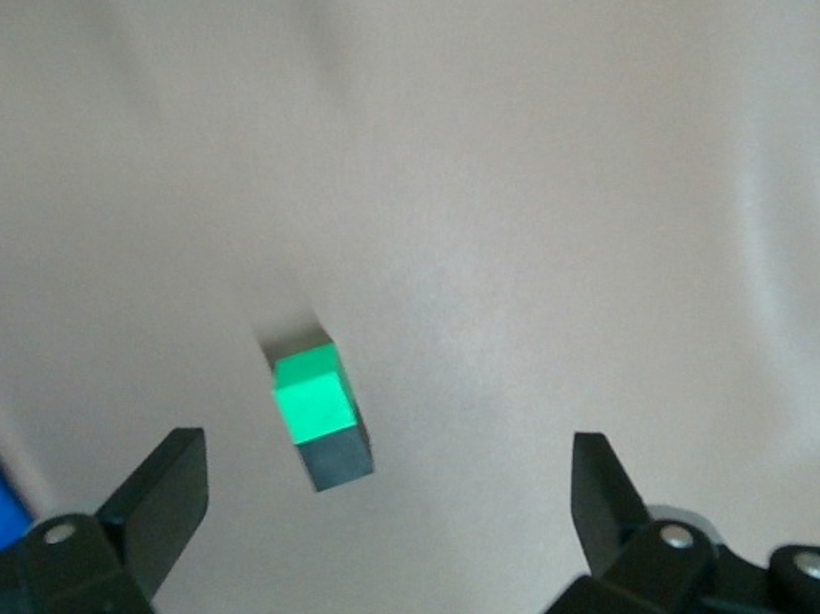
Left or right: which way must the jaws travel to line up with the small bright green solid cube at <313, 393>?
left

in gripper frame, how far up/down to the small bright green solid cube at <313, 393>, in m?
0.034 m down

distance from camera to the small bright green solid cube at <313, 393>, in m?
0.323 m

